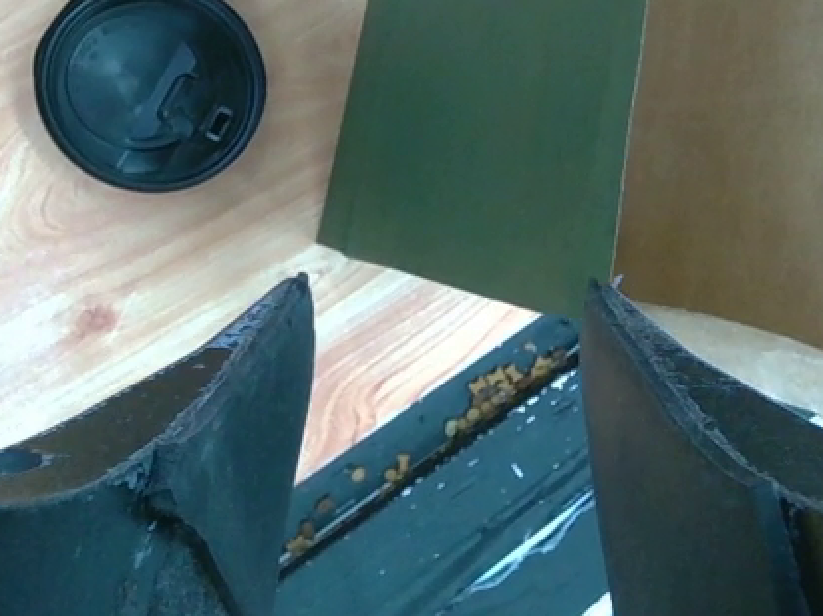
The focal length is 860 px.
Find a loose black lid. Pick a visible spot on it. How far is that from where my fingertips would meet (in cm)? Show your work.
Where the fingertips would meet: pixel (446, 296), depth ≈ 14.9 cm
Loose black lid: pixel (150, 82), depth ≈ 36.7 cm
Ahead = object depth - fingertip depth = 36.7 - 14.9 = 21.8 cm
Right of the fingertips ≈ -12.9 cm
Down from the fingertips ≈ -6.6 cm
Total distance = sqrt(ahead^2 + right^2 + down^2) = sqrt(21.8^2 + (-12.9)^2 + (-6.6)^2) = 26.2 cm
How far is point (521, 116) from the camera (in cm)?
20.7
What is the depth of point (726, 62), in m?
0.313
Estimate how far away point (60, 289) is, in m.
0.367
